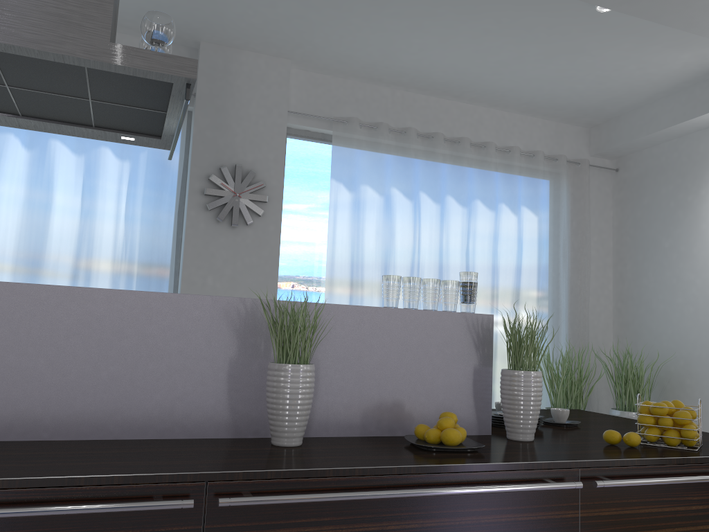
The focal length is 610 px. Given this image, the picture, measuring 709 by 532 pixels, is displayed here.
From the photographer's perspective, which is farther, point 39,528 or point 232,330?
point 232,330

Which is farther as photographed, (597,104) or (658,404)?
(597,104)

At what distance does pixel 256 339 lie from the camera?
2.01 m

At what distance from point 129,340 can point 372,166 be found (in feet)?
12.7

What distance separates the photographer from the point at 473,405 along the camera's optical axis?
2.27 metres

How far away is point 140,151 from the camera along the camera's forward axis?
479cm

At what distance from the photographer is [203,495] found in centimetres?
145

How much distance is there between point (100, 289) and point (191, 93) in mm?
795

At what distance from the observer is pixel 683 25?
12.4ft

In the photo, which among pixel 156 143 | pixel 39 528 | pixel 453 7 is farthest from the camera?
pixel 453 7

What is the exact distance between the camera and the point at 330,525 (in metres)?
1.55

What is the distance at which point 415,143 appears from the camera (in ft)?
18.4

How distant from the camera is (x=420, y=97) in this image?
580cm

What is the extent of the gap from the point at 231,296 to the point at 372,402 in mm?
2915

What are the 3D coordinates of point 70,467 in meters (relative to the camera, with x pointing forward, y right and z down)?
(1.44, -0.67, 0.47)

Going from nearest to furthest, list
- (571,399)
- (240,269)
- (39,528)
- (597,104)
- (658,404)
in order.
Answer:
(39,528) < (658,404) < (240,269) < (571,399) < (597,104)

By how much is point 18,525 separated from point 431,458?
104 cm

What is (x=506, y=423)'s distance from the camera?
2.20 m

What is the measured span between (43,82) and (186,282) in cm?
266

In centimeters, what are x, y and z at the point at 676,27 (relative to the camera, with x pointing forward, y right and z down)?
(382, 201, -149)

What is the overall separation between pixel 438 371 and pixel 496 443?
0.32m

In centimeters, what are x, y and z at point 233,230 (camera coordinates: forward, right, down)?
(490, -96, -28)

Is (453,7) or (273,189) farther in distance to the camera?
(273,189)
